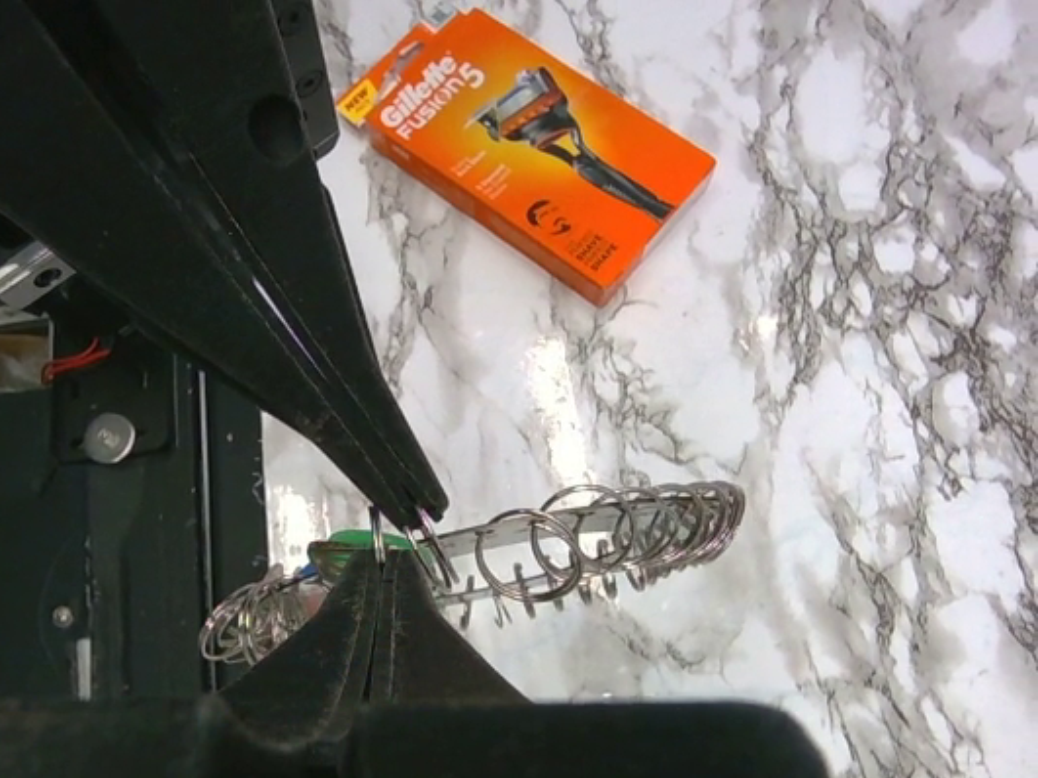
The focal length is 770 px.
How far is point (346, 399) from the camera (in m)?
0.14
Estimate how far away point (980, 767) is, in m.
0.35
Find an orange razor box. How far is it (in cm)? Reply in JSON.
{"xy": [536, 149], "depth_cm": 43.2}
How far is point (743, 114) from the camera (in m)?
0.45
